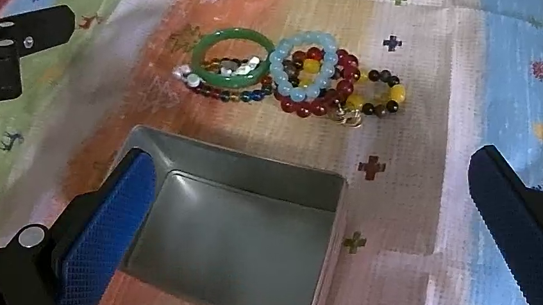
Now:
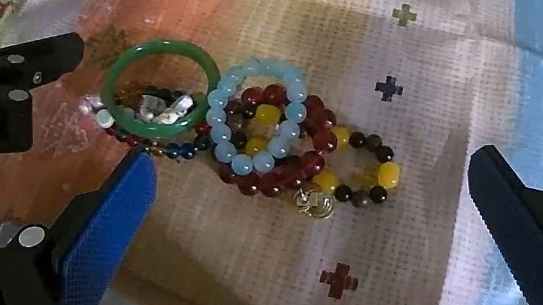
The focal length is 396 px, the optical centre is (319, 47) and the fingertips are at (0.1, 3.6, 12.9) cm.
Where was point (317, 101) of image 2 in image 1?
[344, 52]
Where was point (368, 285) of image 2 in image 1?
[393, 166]
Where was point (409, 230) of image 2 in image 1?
[417, 128]
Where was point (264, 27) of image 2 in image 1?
[302, 14]
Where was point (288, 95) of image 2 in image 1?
[324, 52]
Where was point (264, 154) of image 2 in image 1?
[312, 85]
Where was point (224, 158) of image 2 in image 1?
[284, 93]
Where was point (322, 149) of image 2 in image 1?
[351, 78]
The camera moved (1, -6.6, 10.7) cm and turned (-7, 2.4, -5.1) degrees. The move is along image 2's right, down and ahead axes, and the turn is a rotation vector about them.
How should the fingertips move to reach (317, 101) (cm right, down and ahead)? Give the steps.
In image 1: (344, 52)
Lens distortion: small
Corrected for the turn = (344, 52) rotated by (7, -2.4, 5.1) degrees = (329, 5)
Shift in y = 5 - 101 = -96 px
Pixels from centre = 5 - 47 = -42 px
Depth = (focal length * move down - pixels from centre * move ahead) / shift = (396 * (-6.6) - (-42) * 10.7) / (-96) = (-2613.6 - (-449.4)) / (-96) = -2164.2 / (-96) = 22.5 cm
Right of the camera = (x - centre x) * depth / focal length = (317 - 319) * 22.5 / 396 = -0.1 cm
Down from the camera = (y - centre y) * depth / focal length = (101 - 47) * 22.5 / 396 = 3.1 cm
Offset = (right, down, depth) - fingertips = (-0.1, 3.1, 22.5) - (0.1, 3.6, 12.9) = (-0.2, -0.5, 9.6) cm
Between the fingers? no
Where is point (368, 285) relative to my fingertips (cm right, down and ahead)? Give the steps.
In image 1: (393, 166)
Lens distortion: too large to triangulate
Depth ~ 17.4 cm
Right of the camera ~ 2.5 cm
Down from the camera ~ 12.1 cm
Offset = (right, down, depth) - fingertips = (2.5, 12.1, 17.4) - (0.1, 3.6, 12.9) = (2.4, 8.5, 4.5) cm
Between the fingers? no
